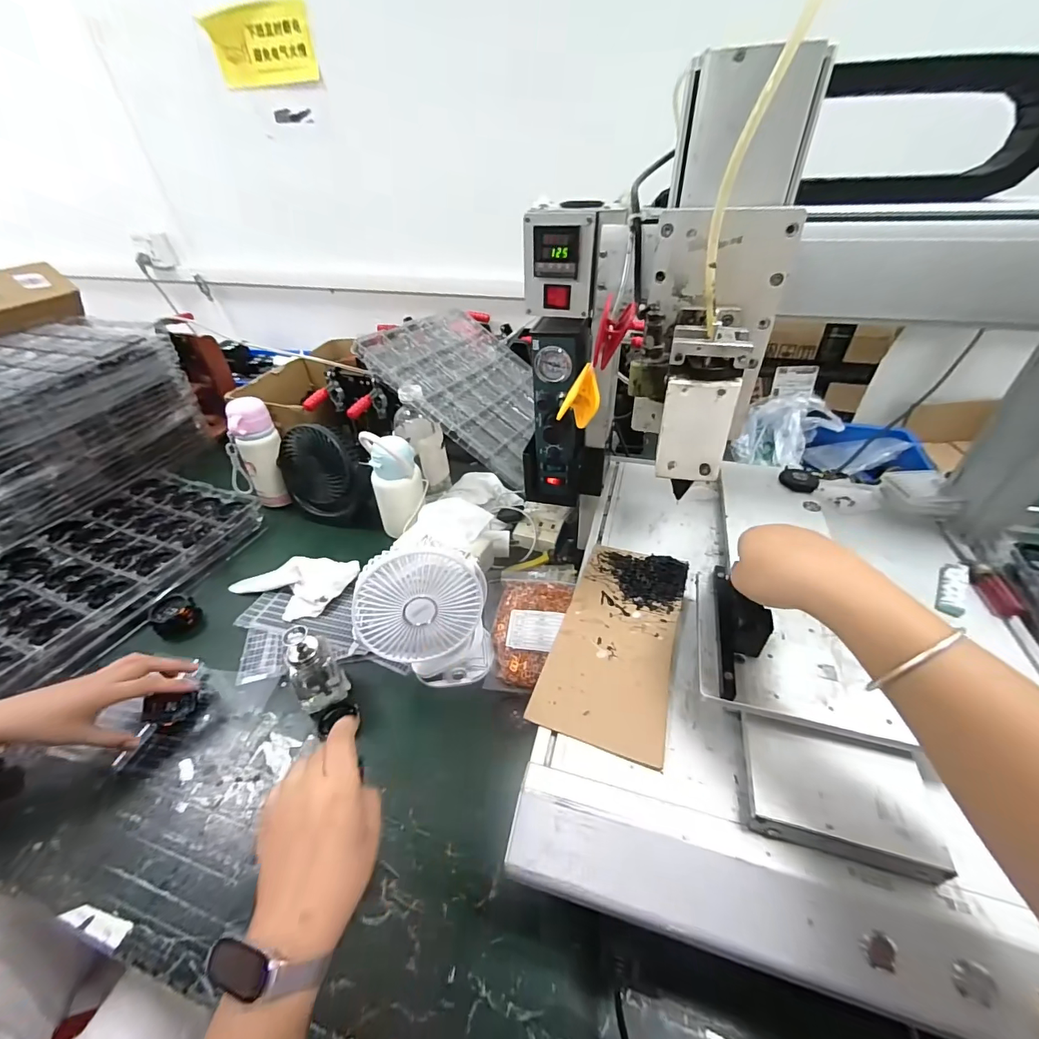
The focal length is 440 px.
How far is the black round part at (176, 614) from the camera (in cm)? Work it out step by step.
Opposite edges: (147, 619), (205, 619)
Real size ≈ 8.4 cm
Size in pixels = 205 - 147 = 58 px
Depth = focal length * real size / size in pixels = 440 * 8.4 / 58 = 63.7 cm
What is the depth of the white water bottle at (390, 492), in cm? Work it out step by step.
Opposite edges: (365, 431), (395, 539)
Real size ≈ 19.0 cm
Size in pixels = sqrt((395 - 365)^2 + (539 - 431)^2) = 112 px
Depth = focal length * real size / size in pixels = 440 * 19.0 / 112 = 74.6 cm
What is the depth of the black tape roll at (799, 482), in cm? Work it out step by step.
Opposite edges: (779, 473), (818, 487)
Real size ≈ 5.9 cm
Size in pixels = sqrt((818 - 779)^2 + (487 - 473)^2) = 41 px
Depth = focal length * real size / size in pixels = 440 * 5.9 / 41 = 63.3 cm
